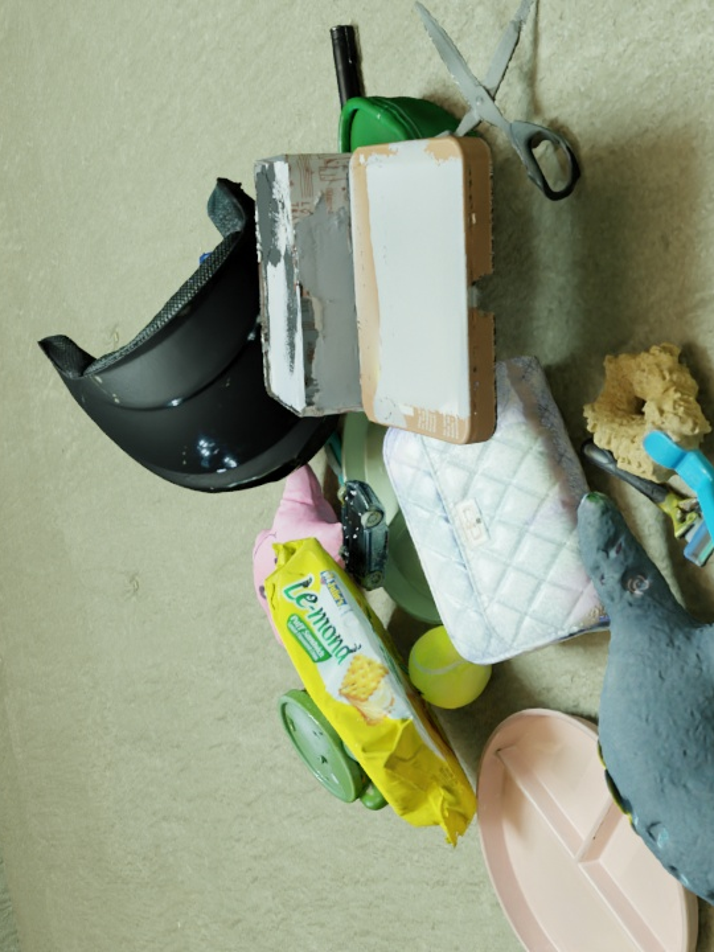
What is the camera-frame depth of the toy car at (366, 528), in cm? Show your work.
Edge pixels: (356, 479), (369, 590)
Physical span across the view ~ 9.3 cm
Span in the image = sqrt((369 - 356)**2 + (590 - 479)**2) = 112 px
Focal length ~ 1210 px
Distance = focal length * physical span / span in the image = 1210 * 9.3 / 112 = 100.5 cm
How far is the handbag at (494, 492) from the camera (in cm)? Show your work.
Edge pixels: (497, 363), (596, 630)
Physical span across the view ~ 19.7 cm
Span in the image = sqrt((596 - 497)**2 + (630 - 363)**2) = 285 px
Distance = focal length * physical span / span in the image = 1210 * 19.7 / 285 = 83.6 cm
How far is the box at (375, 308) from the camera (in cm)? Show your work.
Edge pixels: (435, 136), (435, 440)
Physical span across the view ~ 19.8 cm
Span in the image = 440 - 136 = 304 px
Distance = focal length * physical span / span in the image = 1210 * 19.8 / 304 = 78.8 cm
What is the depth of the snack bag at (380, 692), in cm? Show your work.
Edge pixels: (278, 543), (449, 843)
Physical span across the view ~ 27.7 cm
Span in the image = sqrt((449 - 278)**2 + (843 - 543)**2) = 345 px
Distance = focal length * physical span / span in the image = 1210 * 27.7 / 345 = 97.2 cm
